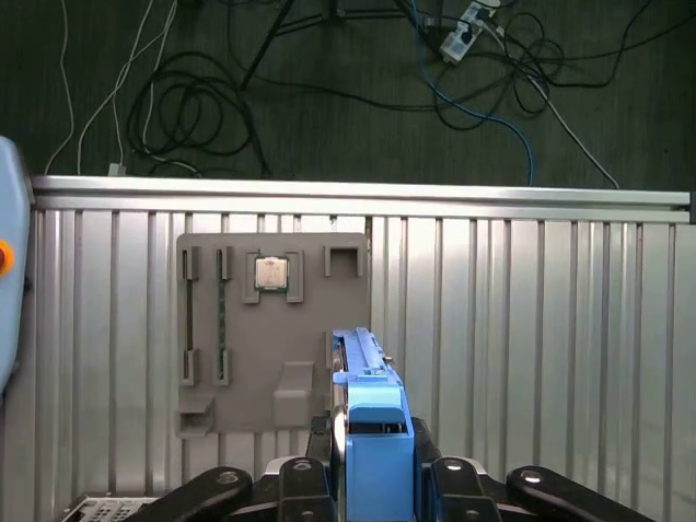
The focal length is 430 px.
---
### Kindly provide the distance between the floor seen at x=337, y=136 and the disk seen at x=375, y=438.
About 128.4 cm.

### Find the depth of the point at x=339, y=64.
About 133.9 cm.

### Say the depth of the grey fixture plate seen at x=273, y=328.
About 47.3 cm.

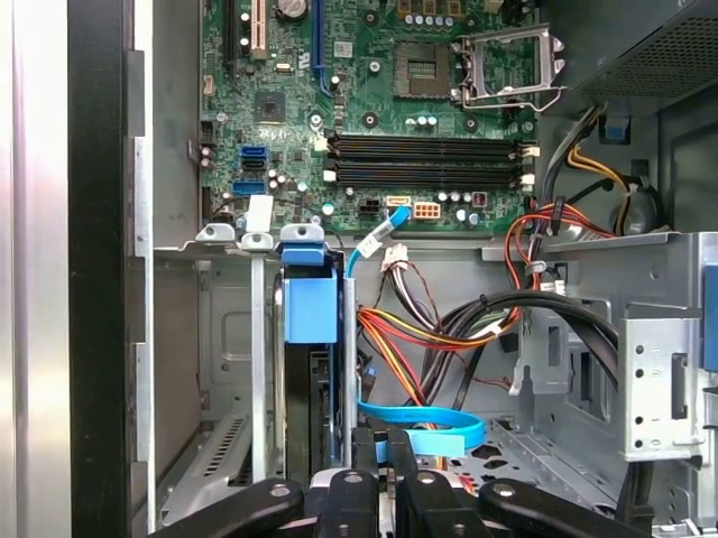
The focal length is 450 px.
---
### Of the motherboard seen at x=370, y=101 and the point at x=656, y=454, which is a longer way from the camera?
The motherboard seen at x=370, y=101.

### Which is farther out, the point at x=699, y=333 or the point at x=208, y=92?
The point at x=208, y=92.

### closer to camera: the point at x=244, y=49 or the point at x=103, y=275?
The point at x=103, y=275.

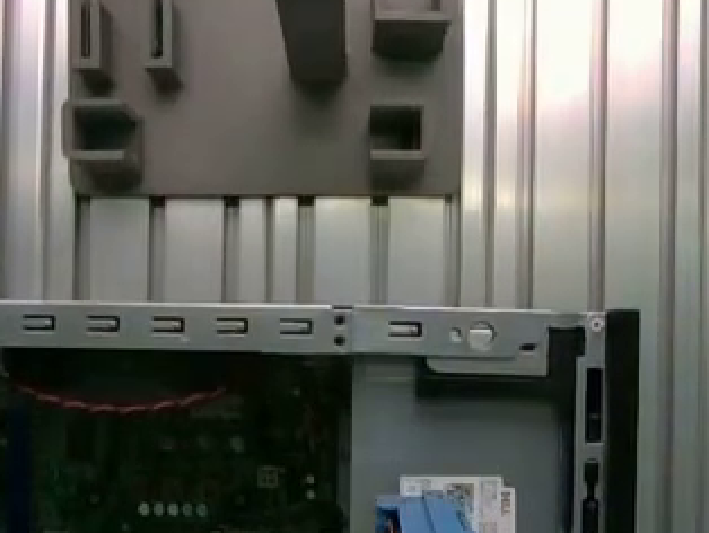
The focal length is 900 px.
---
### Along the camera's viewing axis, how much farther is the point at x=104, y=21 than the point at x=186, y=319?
About 16.8 cm.

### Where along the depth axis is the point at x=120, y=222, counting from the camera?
About 49.1 cm.

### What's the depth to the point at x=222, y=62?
About 49.3 cm.

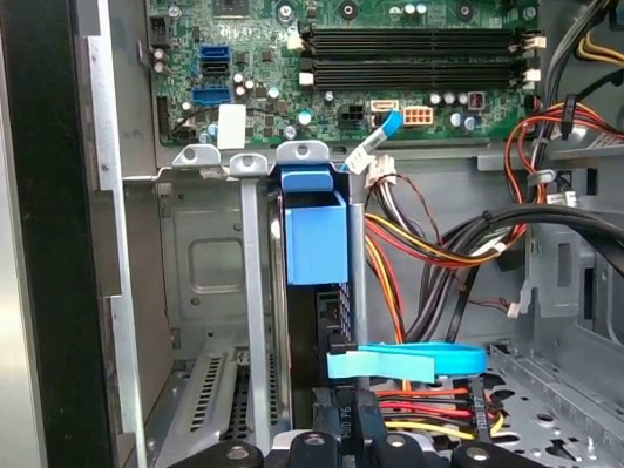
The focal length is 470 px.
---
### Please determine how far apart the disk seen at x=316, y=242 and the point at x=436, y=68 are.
About 18.6 cm.

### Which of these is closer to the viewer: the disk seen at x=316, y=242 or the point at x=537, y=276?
The disk seen at x=316, y=242.

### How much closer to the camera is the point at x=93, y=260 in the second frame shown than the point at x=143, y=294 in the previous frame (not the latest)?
33.0 cm.

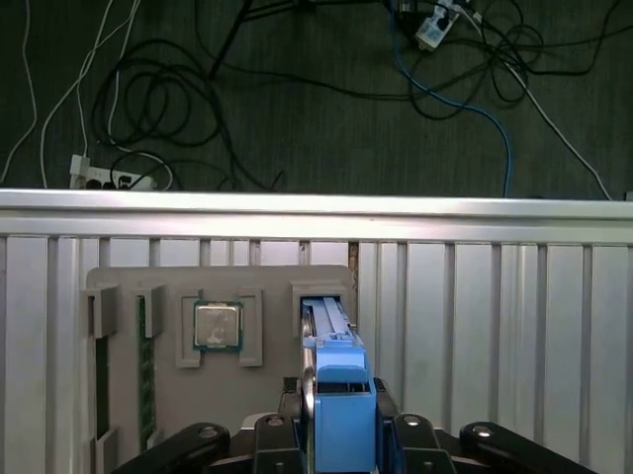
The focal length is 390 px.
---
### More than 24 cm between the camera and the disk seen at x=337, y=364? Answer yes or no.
No.

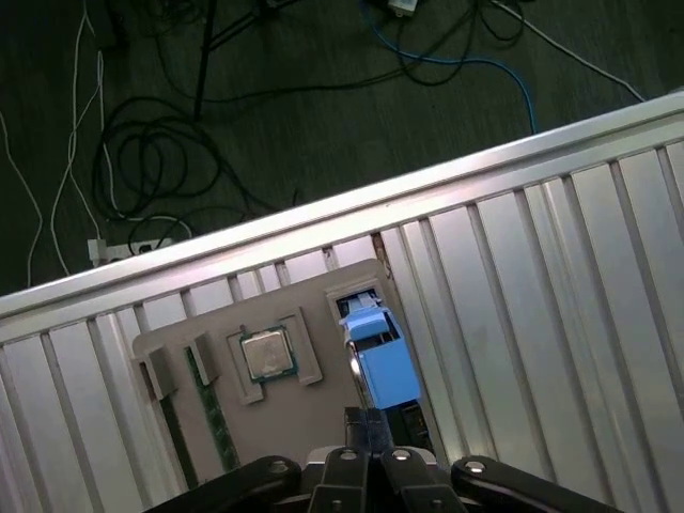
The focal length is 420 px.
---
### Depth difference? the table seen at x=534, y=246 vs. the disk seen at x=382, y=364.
About 16.0 cm.

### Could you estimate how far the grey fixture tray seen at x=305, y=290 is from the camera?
About 33.1 cm.

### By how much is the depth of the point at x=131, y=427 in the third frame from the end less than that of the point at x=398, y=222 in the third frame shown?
34.2 cm.

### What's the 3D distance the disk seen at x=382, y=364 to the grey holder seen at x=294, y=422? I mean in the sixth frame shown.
About 18.1 cm.

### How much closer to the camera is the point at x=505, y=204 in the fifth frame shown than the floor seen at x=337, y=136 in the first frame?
101.3 cm.

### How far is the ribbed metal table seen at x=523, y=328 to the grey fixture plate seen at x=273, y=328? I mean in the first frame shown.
About 28.5 cm.

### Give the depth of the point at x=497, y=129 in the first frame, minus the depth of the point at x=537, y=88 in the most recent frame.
18.4 cm.

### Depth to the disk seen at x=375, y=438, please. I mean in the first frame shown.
About 12.9 cm.

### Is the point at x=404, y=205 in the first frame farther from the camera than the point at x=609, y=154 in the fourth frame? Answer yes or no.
Yes.

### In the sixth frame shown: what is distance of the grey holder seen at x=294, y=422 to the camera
About 33.0 cm.

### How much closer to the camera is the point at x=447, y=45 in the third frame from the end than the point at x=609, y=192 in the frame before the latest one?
92.1 cm.

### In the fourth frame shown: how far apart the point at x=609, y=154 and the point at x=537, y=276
About 7.8 cm.

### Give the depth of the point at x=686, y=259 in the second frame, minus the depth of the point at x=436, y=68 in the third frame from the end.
-9.3 cm.

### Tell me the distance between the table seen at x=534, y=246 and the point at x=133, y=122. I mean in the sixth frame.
About 119.3 cm.

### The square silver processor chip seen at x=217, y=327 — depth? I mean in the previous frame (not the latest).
About 29.3 cm.

